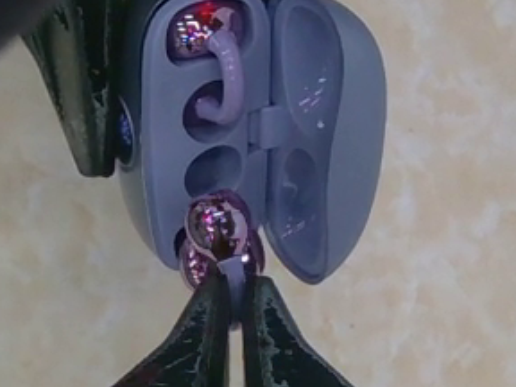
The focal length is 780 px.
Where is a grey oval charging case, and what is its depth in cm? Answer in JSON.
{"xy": [294, 156], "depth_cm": 15.4}
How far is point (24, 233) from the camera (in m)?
0.361
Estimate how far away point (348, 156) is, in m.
0.148
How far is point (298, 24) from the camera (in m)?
0.145
